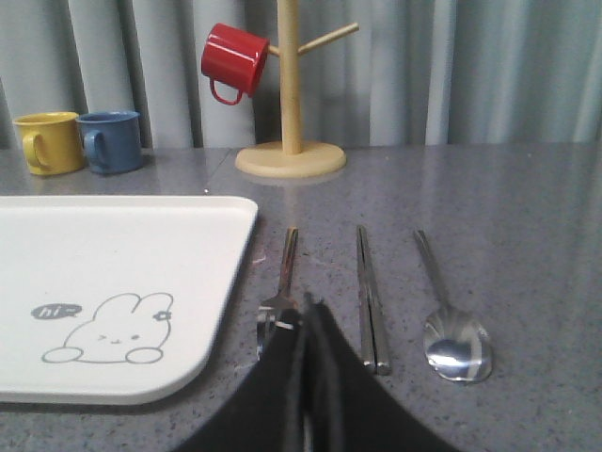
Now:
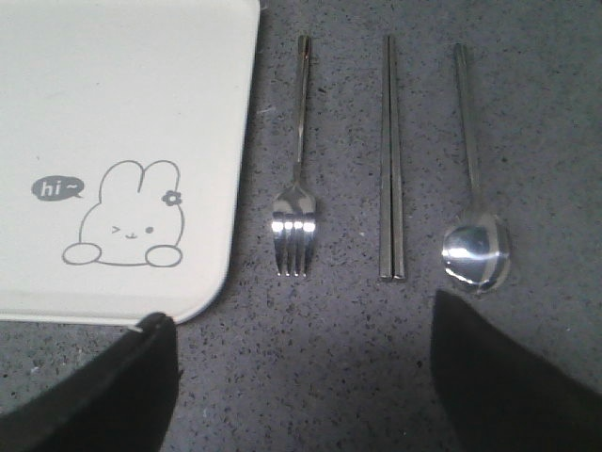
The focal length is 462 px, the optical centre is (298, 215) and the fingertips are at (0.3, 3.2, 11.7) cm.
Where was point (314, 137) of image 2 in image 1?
[299, 279]
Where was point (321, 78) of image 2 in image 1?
[305, 248]
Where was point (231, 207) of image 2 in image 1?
[217, 316]
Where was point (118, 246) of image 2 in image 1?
[101, 349]
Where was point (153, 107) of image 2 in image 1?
[159, 263]
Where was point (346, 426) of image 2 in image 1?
out of view
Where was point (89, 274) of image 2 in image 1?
[65, 369]
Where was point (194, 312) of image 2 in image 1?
[159, 394]
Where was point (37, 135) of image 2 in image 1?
[50, 280]
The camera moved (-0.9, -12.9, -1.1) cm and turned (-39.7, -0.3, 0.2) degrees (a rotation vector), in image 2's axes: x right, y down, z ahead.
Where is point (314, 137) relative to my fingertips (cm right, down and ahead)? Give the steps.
Same point in image 1: (299, 279)
Lens distortion: small
Without the rotation = (299, 279) rotated by (39.7, 0.3, -0.2) degrees = (302, -72)
Disparity in y = -72 - 137 = -209 px
Pixels from centre = -72 - 215 = -287 px
Depth = (focal length × move down - pixels from centre × move ahead) / disparity = (462 × (-12.9) - (-287) × (-1.1)) / (-209) = (-5959.8 - 315.7) / (-209) = -6275.5 / (-209) = 30.0 cm
Right of the camera = (x - centre x) × depth / focal length = (314 - 298) × 30.0 / 462 = 1.0 cm
Down from the camera = (y - centre y) × depth / focal length = (137 - 215) × 30.0 / 462 = -5.1 cm
Offset = (right, down, depth) - fingertips = (1.0, -5.1, 30.0) - (0.3, 3.2, 11.7) = (0.7, -8.3, 18.3) cm
Between the fingers? no
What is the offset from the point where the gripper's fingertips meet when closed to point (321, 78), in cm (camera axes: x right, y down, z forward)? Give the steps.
Same point in image 1: (305, 248)
Lens distortion: small
Without the rotation = (305, 248) rotated by (39.7, 0.3, -0.2) degrees = (309, -116)
Disparity in y = -116 - 78 = -194 px
Pixels from centre = -116 - 215 = -331 px
Depth = (focal length × move down - pixels from centre × move ahead) / disparity = (462 × (-12.9) - (-331) × (-1.1)) / (-194) = (-5959.8 - 364.1) / (-194) = -6323.9 / (-194) = 32.6 cm
Right of the camera = (x - centre x) × depth / focal length = (321 - 298) × 32.6 / 462 = 1.6 cm
Down from the camera = (y - centre y) × depth / focal length = (78 - 215) × 32.6 / 462 = -9.7 cm
Offset = (right, down, depth) - fingertips = (1.6, -9.7, 32.6) - (0.3, 3.2, 11.7) = (1.3, -12.9, 20.9) cm
Between the fingers? no
